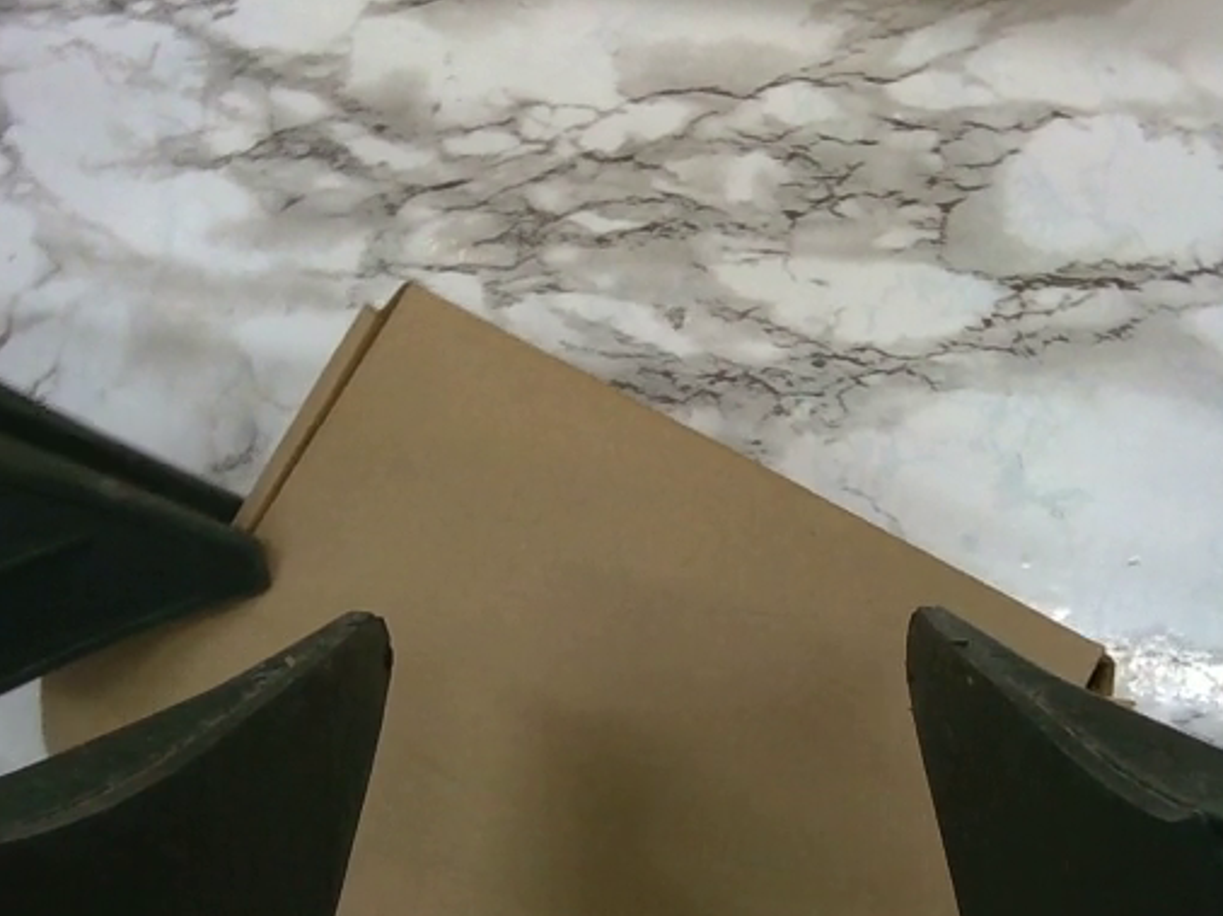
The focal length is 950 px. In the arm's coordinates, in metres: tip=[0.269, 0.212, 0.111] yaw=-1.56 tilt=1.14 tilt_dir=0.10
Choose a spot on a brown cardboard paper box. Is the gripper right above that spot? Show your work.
Brown cardboard paper box: pixel (651, 859)
Where the gripper would land: (689, 660)
Error right in the image ~ -0.008 m
Error up in the image ~ -0.038 m
Image right, in the arm's axes = (cos(yaw), sin(yaw)) = (cos(-1.56), sin(-1.56)) = (0.011, -1.000)
Image up, in the arm's axes = (-sin(yaw), cos(yaw)) = (1.000, 0.011)
Move = error right * image right + error up * image up = -0.008 * (0.011, -1.000) + (-0.038) * (1.000, 0.011) = (-0.038, 0.008) m
New position = tip + move = (0.269, 0.212) + (-0.038, 0.008) = (0.231, 0.220) m
Length of the move = sqrt((-0.038)**2 + 0.008**2) = 0.039 m
Lined up (within 0.02 m)? 0.039 >= 0.02, so no
